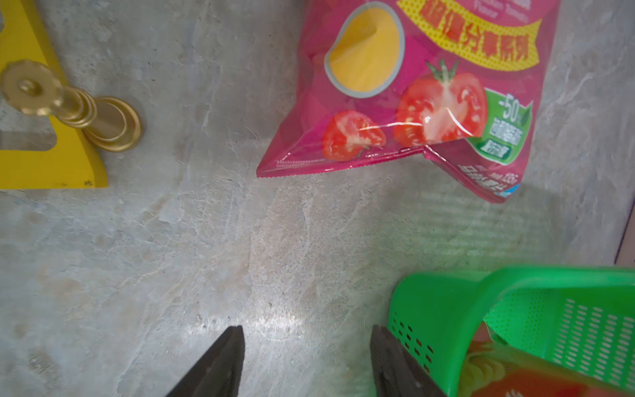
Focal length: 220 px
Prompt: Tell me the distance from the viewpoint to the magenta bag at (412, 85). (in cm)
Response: approximately 11.4 cm

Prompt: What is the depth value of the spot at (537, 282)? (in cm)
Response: approximately 14.9 cm

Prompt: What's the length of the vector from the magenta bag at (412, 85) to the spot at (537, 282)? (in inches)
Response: approximately 5.9 in

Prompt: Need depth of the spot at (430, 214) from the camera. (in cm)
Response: approximately 23.9 cm

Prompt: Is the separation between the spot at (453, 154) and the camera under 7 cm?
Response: no

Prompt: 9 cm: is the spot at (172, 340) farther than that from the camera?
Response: yes

